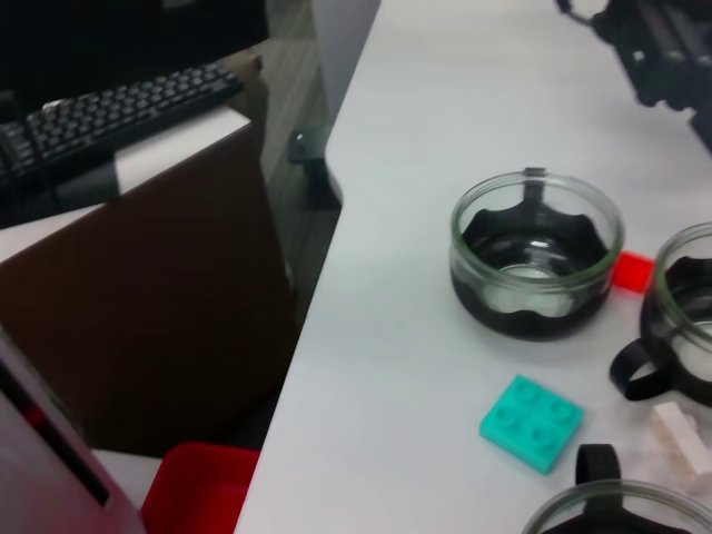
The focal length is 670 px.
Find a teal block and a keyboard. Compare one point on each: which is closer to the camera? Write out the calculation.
Teal block: at (533, 423), depth ≈ 27.4 cm
Keyboard: at (112, 111), depth ≈ 82.5 cm
Comparison: 27.4 < 82.5
Answer: teal block
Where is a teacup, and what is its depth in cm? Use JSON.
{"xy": [536, 254], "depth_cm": 34.2}
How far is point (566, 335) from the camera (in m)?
0.311
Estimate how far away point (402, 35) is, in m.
0.519
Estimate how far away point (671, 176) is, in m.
0.377
